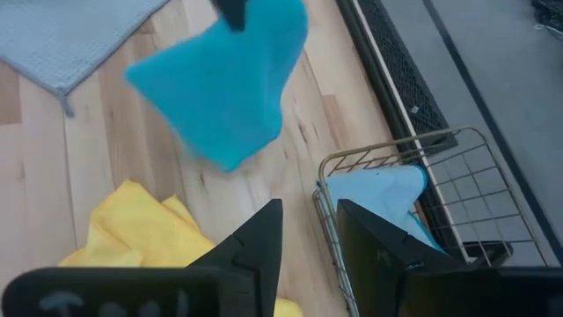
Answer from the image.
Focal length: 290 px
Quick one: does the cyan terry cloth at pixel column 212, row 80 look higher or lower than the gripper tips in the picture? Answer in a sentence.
The cyan terry cloth at pixel column 212, row 80 is higher in the picture.

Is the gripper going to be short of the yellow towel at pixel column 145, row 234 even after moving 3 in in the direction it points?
Yes.

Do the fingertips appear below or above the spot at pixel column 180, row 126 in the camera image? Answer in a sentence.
In the camera image, the fingertips are below the spot at pixel column 180, row 126.

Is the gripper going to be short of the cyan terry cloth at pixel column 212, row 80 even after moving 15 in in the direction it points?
No.

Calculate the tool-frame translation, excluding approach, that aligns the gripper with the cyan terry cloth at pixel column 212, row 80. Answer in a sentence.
Move the gripper 0.074 m to the left and 0.033 m up.

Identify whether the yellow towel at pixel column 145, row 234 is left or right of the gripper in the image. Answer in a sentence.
Relative to the gripper, the yellow towel at pixel column 145, row 234 is on the left.

